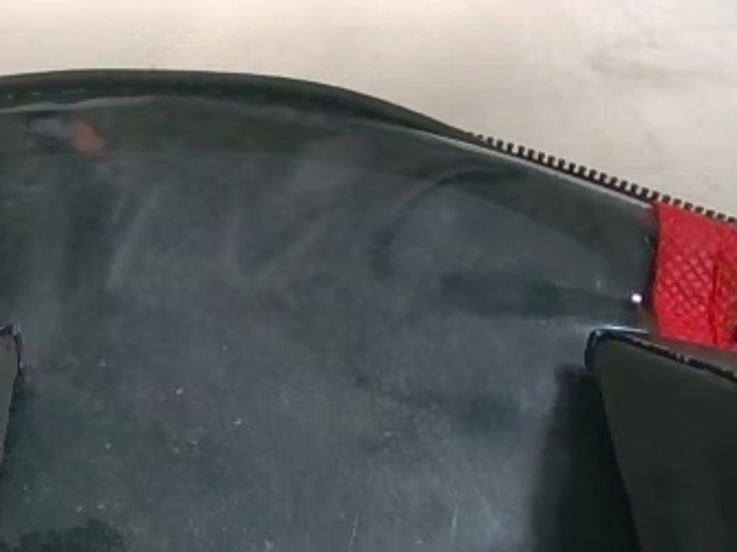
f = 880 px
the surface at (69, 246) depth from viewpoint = 0.112 m
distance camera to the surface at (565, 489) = 0.101 m
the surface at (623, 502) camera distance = 0.101 m
